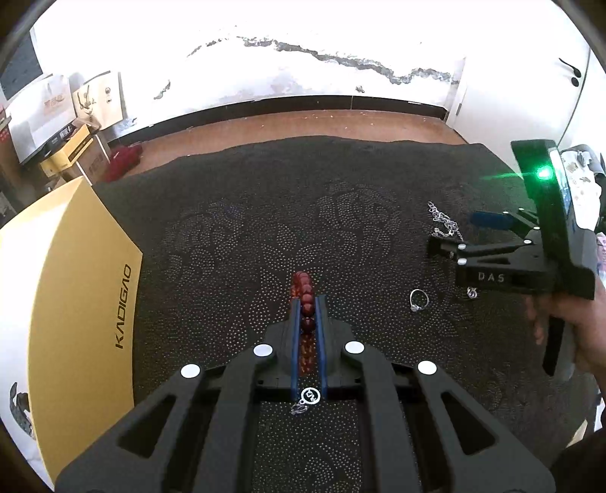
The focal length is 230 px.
> Is point (219,89) at a shallower depth than point (486,256)?
no
> Is point (245,129) at a shallower depth than point (422,268)?
no
> Is point (164,168) at a shallower depth than point (119,152)?
yes
> What's the camera depth reading for point (195,314)? No need to be exact.
Its depth is about 17 cm.
> how far is point (195,314) from point (422,268) in real life
No need to be exact.
About 20 cm.
